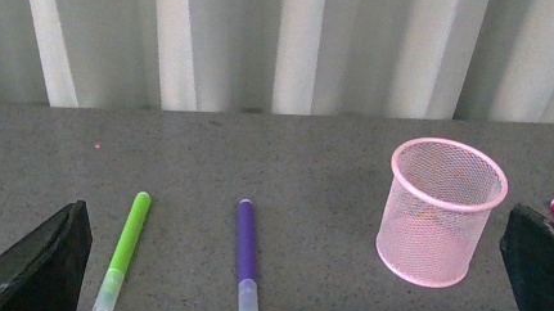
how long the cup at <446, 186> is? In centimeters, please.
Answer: ~12.7 cm
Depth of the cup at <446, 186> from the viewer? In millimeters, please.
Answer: ~463 mm
